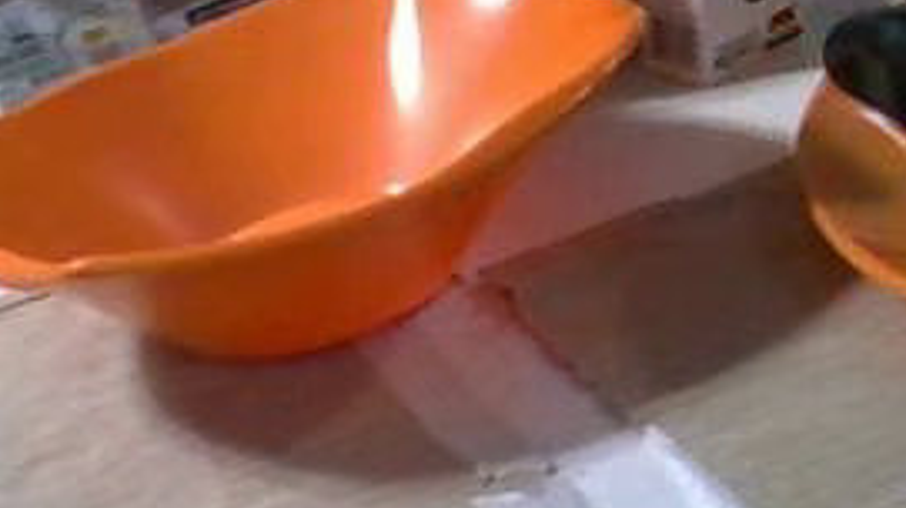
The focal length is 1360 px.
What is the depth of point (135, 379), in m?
0.38
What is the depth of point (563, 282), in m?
0.36
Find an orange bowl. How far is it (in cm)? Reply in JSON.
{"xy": [282, 145], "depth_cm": 43.9}
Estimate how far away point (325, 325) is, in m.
0.35
